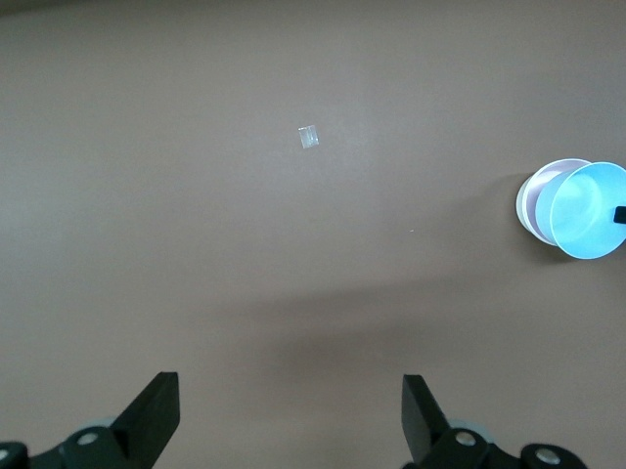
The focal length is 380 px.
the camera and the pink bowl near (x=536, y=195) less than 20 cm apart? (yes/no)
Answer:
No
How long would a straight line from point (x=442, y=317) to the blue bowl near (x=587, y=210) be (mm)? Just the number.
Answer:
249
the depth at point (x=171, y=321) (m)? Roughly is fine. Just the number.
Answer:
0.58
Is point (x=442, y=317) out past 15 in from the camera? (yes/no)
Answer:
Yes
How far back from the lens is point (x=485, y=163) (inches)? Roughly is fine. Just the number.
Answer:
21
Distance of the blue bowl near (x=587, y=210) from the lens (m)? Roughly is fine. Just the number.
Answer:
0.52
